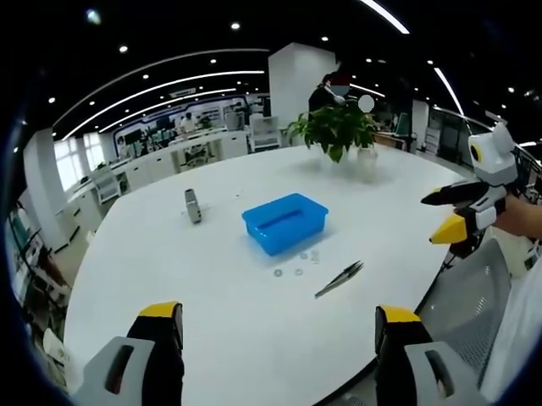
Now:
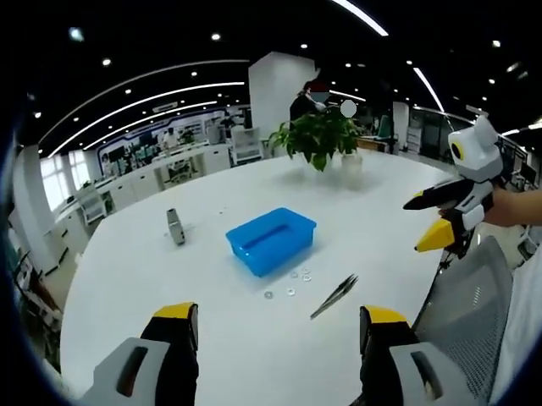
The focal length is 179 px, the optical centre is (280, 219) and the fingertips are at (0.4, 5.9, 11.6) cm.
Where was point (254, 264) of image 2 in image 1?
[267, 243]
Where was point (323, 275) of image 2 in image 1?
[331, 259]
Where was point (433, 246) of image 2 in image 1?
[446, 240]
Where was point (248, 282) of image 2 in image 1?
[260, 261]
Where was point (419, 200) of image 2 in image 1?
[436, 195]
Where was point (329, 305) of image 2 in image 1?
[333, 286]
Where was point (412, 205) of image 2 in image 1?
[429, 200]
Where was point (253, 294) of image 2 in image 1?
[264, 272]
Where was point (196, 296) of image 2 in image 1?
[208, 272]
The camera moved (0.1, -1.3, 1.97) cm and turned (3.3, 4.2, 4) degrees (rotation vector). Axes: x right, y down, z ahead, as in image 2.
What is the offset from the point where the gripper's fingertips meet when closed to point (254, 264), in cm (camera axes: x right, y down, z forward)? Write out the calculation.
Same point in image 1: (267, 243)
Lens distortion: small
With the camera's turn undone = (267, 243) rotated by (-3.3, -4.2, -4) degrees = (256, 255)
Shift in y = 255 − 264 = -9 px, too small to triangulate
Depth ≈ 30.8 cm
Right of the camera ≈ -4.7 cm
Down from the camera ≈ 7.9 cm
From the fingertips = (right, down, depth) − fingertips = (-4.7, 7.9, 30.8) − (0.4, 5.9, 11.6) = (-5.1, 2.0, 19.2) cm
If I closed now, would that point be between the fingertips? no
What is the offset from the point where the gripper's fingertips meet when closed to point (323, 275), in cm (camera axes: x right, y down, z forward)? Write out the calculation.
Same point in image 1: (331, 259)
Lens distortion: small
With the camera's turn undone = (331, 259) rotated by (-3.3, -4.2, -4) degrees = (321, 266)
Shift in y = 266 − 275 = -9 px, too small to triangulate
Depth ≈ 32.0 cm
Right of the camera ≈ 8.2 cm
Down from the camera ≈ 10.6 cm
From the fingertips = (right, down, depth) − fingertips = (8.2, 10.6, 32.0) − (0.4, 5.9, 11.6) = (7.8, 4.7, 20.4) cm
If I closed now, would that point be between the fingertips? no
